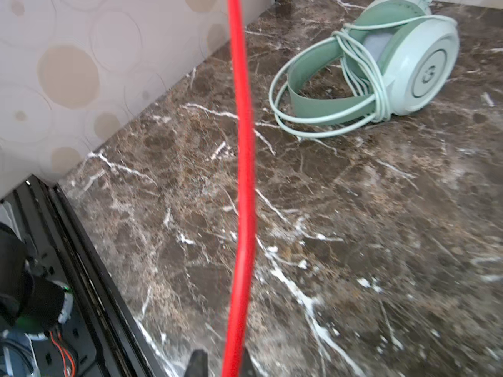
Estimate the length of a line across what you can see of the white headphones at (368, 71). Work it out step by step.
Actual size ≈ 13.6 cm
Edges: (340, 30), (399, 115)
Size in the image = √((399 − 340)² + (115 − 30)²) = 103 px
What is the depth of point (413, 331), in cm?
24.2
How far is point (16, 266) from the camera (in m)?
0.27
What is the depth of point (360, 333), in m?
0.25
